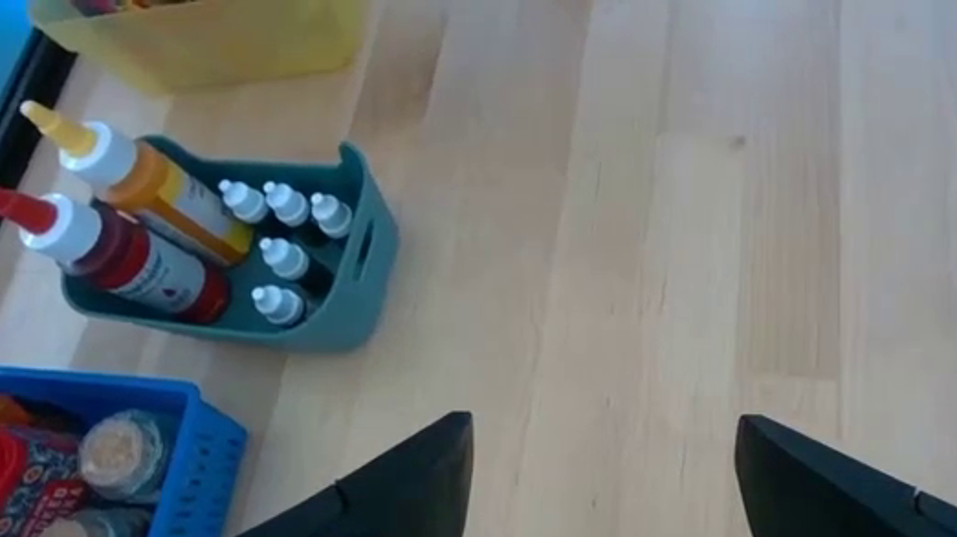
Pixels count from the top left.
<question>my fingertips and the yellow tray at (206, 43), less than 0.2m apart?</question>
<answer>no</answer>
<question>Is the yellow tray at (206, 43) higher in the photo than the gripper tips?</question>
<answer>yes</answer>
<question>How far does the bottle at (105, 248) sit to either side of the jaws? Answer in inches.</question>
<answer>left 8.4in</answer>
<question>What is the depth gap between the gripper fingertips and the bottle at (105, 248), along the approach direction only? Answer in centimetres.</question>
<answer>16.9cm</answer>
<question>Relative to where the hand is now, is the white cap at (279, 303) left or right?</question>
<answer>left</answer>
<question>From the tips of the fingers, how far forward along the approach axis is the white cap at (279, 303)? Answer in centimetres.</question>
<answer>17.9cm</answer>
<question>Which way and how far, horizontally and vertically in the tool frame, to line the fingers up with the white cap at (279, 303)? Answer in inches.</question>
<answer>left 5.6in; down 1.1in</answer>
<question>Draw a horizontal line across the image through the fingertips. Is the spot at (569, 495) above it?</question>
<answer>no</answer>
